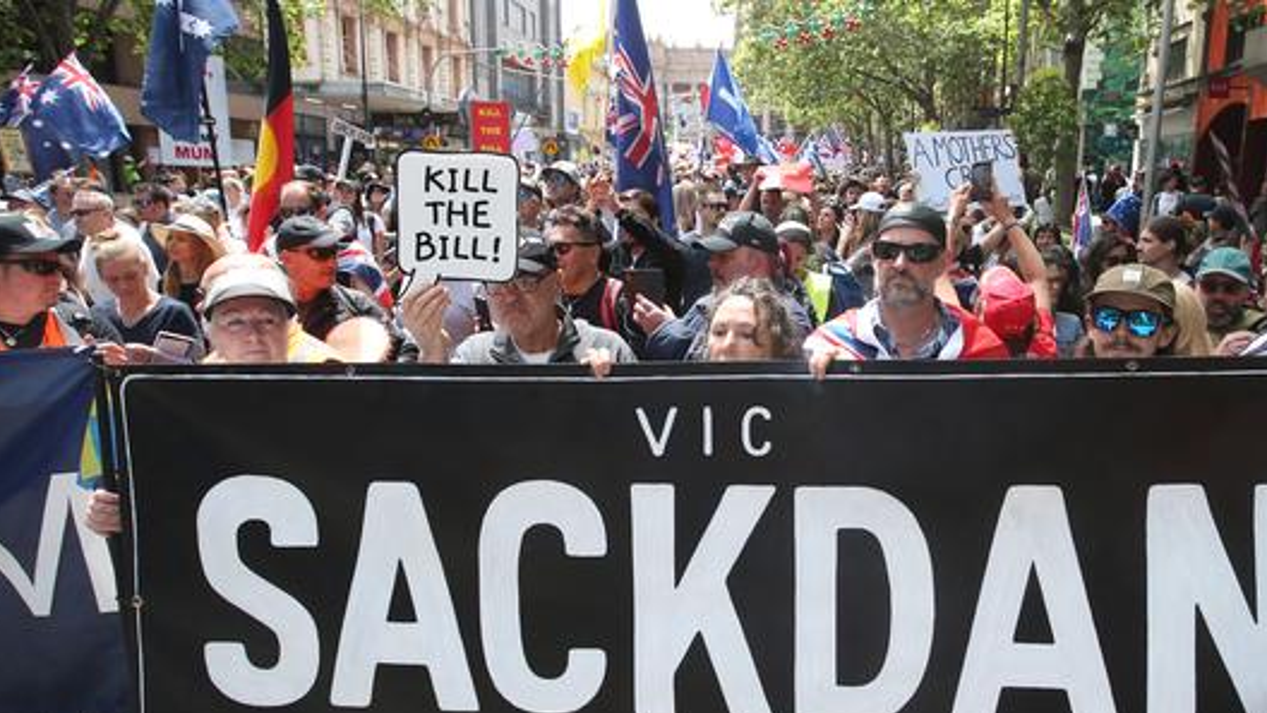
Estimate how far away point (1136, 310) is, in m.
3.322
